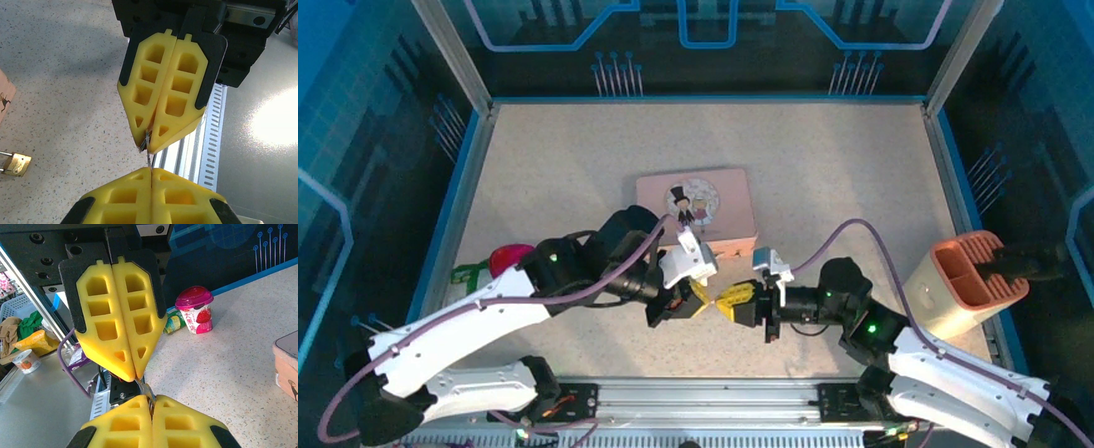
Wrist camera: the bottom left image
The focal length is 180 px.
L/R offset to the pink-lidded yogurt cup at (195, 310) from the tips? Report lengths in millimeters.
right 110
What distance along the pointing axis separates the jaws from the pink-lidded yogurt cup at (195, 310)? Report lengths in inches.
14.7
